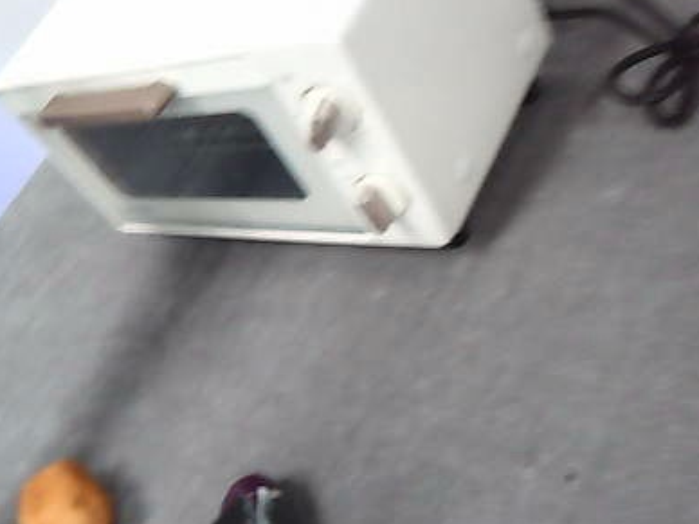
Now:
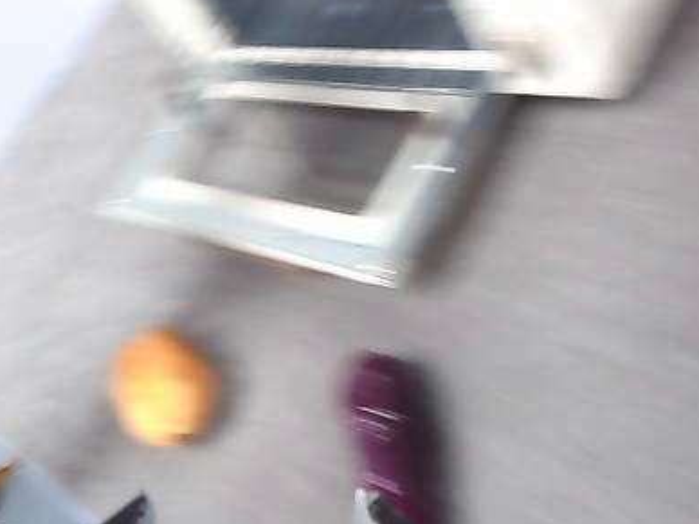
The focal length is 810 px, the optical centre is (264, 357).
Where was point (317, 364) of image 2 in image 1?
[207, 487]
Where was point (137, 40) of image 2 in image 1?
[55, 201]
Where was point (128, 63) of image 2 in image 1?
[46, 222]
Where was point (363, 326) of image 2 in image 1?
[247, 450]
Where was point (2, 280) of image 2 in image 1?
out of view
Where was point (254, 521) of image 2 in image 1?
out of view
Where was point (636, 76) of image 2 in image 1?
[468, 227]
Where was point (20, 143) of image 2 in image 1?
out of view
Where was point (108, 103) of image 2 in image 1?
[27, 257]
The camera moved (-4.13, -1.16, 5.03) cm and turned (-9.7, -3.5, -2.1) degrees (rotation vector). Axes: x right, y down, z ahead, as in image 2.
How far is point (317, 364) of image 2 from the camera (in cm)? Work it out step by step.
In image 1: (207, 487)
Lens distortion: small
Without the rotation = (207, 487) rotated by (9.7, 3.5, 2.1) degrees = (255, 347)
Disparity in x = 255 - 317 = -62 px
Pixels from centre = 255 - 264 = -9 px
Depth = (focal length * move right - pixels from centre * move ahead) / disparity = (810 * (-4.13) - (-9) * 5.03) / (-62) = (-3345.3 - (-45.27)) / (-62) = -3300.03 / (-62) = 53.2 cm
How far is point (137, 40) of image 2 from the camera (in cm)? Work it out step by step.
In image 1: (55, 201)
Lens distortion: small
Without the rotation = (55, 201) rotated by (9.7, 3.5, 2.1) degrees = (107, 49)
Disparity in x = 107 - 137 = -30 px
Pixels from centre = 107 - 264 = -157 px
Depth = (focal length * move right - pixels from centre * move ahead) / disparity = (810 * (-4.13) - (-157) * 5.03) / (-30) = (-3345.3 - (-789.71)) / (-30) = -2555.59 / (-30) = 85.2 cm
